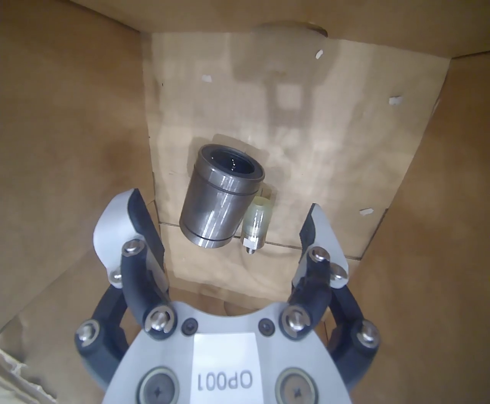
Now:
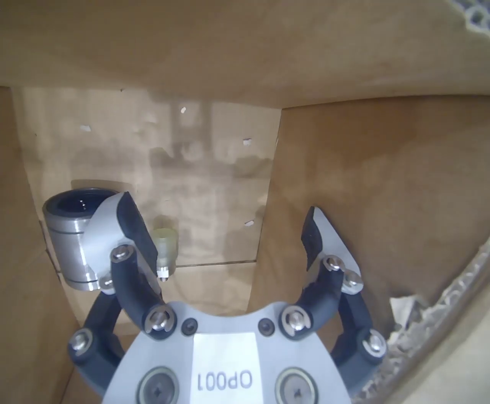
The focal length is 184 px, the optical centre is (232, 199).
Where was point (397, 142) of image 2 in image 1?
out of view
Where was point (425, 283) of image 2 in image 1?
out of view
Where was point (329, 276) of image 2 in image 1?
on the gripper
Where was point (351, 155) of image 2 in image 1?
out of view
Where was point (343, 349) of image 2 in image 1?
on the gripper
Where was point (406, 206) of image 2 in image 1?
out of view
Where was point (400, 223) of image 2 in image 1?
out of view
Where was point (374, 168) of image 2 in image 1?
out of view
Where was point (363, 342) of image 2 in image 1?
on the gripper
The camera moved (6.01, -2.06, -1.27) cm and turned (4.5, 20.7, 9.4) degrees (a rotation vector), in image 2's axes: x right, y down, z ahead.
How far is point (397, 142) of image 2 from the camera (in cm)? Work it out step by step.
Match in image 1: out of view, so can't triangulate
Depth ~ 7.8 cm
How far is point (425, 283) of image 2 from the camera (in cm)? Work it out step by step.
Match in image 1: out of view, so can't triangulate
Depth ~ 7.0 cm
